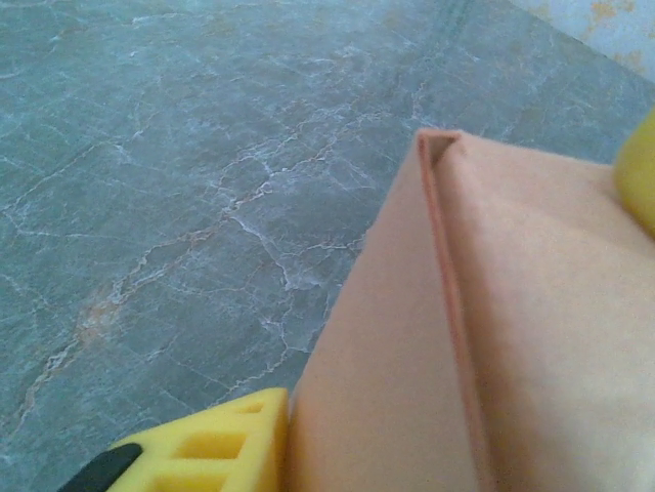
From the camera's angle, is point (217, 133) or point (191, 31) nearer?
point (217, 133)

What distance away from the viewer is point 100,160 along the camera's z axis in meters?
0.164

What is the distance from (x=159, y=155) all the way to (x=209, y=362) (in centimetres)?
9.9

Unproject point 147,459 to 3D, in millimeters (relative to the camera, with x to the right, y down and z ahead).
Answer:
(-27, 33, 62)

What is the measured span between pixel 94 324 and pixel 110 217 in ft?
0.145

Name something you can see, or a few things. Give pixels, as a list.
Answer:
- card (491,338)

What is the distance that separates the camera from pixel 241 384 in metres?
0.120

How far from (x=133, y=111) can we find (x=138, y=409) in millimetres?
141

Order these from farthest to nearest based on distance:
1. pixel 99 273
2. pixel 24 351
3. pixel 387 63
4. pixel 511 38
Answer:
pixel 511 38
pixel 387 63
pixel 99 273
pixel 24 351

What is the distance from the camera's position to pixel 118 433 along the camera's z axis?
0.104 m

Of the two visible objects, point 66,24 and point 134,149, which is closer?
point 134,149

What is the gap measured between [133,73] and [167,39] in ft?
0.151

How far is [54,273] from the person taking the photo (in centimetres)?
12.8

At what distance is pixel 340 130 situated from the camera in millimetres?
221

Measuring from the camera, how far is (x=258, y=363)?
4.94 inches

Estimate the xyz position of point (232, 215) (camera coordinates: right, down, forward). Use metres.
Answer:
(-0.036, -0.013, 0.162)

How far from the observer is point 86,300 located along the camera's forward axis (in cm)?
12.5

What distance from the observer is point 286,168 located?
0.621 ft
